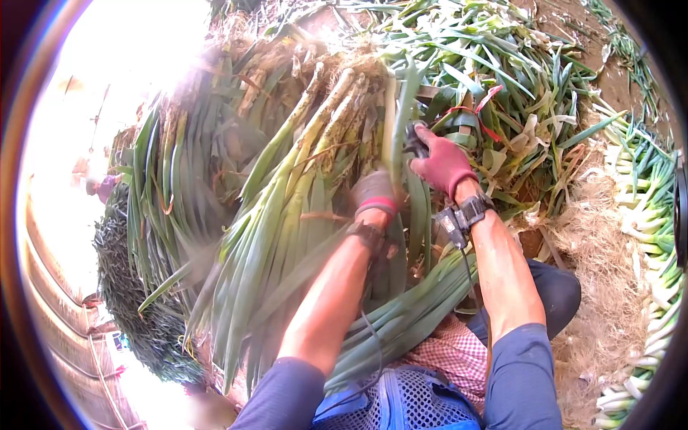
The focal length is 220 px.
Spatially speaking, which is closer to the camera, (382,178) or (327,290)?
(327,290)

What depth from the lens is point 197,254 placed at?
38.7 centimetres

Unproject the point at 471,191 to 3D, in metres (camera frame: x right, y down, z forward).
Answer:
(0.162, -0.038, 0.285)

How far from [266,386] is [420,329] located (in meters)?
0.315

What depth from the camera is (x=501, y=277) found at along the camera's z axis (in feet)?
0.749

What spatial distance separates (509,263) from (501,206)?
52.5 cm

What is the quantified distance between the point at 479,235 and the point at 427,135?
7.44 inches

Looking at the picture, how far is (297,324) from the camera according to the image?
24.9 cm

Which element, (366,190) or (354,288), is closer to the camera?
(354,288)

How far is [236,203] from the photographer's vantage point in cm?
41.9

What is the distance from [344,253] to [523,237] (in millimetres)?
696

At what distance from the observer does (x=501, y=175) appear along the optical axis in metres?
0.597

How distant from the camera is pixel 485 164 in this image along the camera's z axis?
1.774ft

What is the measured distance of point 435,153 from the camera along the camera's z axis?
0.324 m

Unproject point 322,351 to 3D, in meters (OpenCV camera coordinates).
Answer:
(-0.045, 0.165, 0.233)

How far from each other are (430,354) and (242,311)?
36.6 cm

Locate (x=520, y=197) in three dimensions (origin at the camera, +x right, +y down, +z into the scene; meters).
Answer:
(0.578, -0.075, 0.624)

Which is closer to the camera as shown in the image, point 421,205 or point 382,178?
point 382,178

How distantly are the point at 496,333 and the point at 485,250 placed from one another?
0.380 ft

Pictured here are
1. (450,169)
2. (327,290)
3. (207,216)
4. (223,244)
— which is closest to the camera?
(327,290)

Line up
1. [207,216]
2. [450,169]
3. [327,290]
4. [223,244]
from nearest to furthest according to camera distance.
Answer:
[327,290] → [450,169] → [223,244] → [207,216]

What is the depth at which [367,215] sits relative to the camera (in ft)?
1.124

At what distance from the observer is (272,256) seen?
0.353 meters
